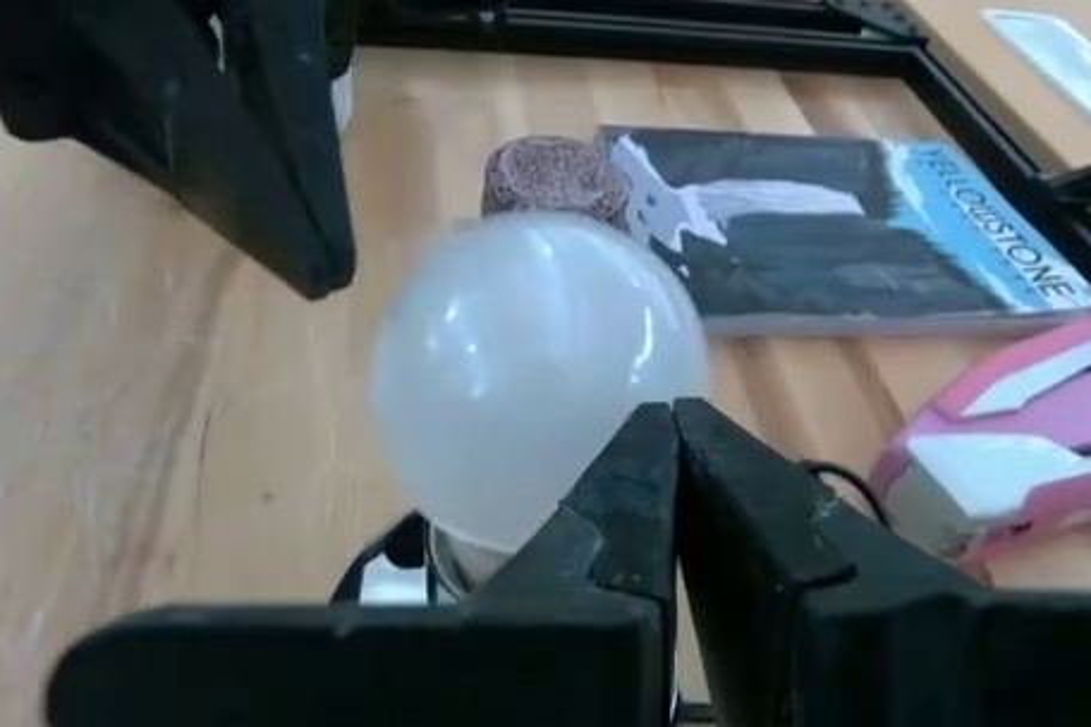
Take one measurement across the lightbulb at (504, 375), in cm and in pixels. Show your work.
Actual size ≈ 5.5 cm
Opposite edges: (396, 468), (647, 253)
Size in the image = sqrt((647 - 396)^2 + (468 - 253)^2) = 330 px
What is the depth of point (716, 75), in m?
0.489
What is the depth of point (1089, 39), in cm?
64.9
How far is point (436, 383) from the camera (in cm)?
12.1
